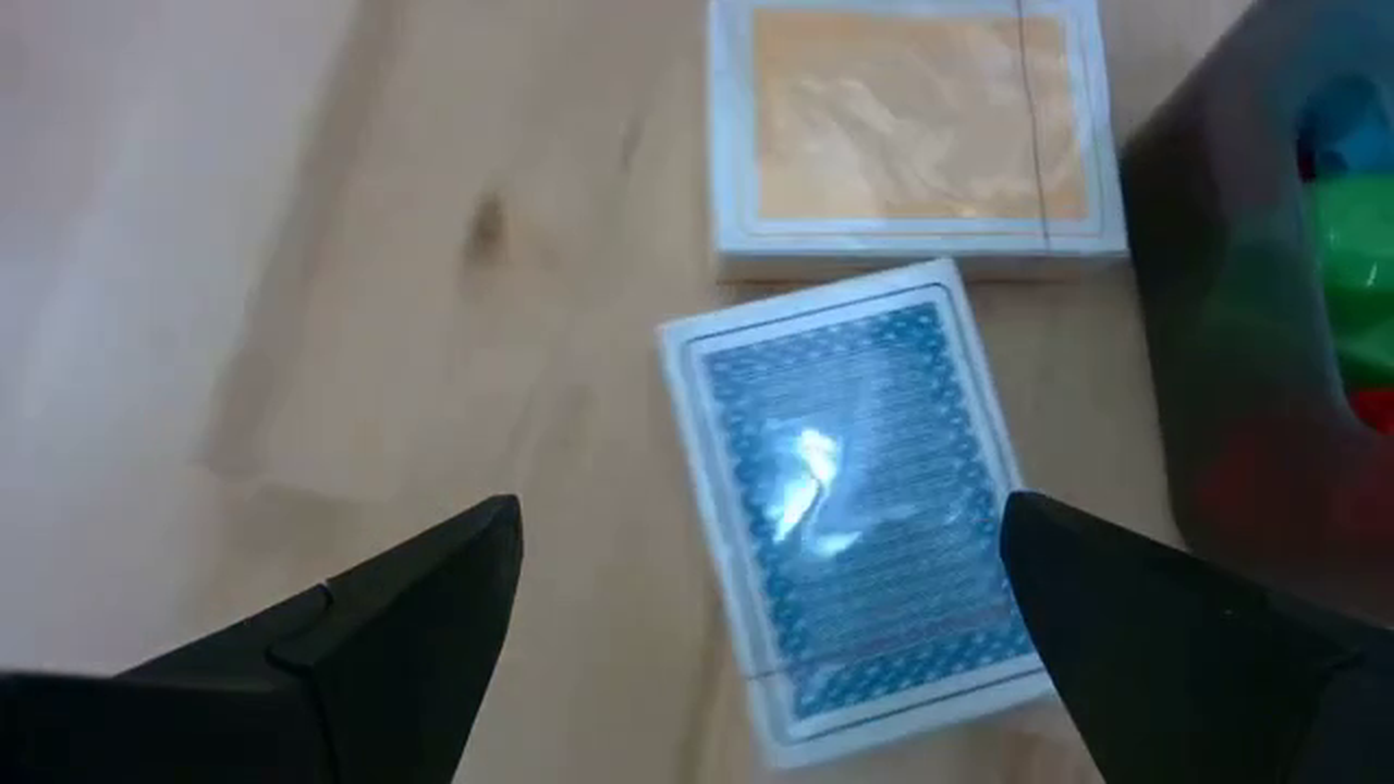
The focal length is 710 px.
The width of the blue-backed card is 6 centimetres.
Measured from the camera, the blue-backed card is 14 centimetres away.
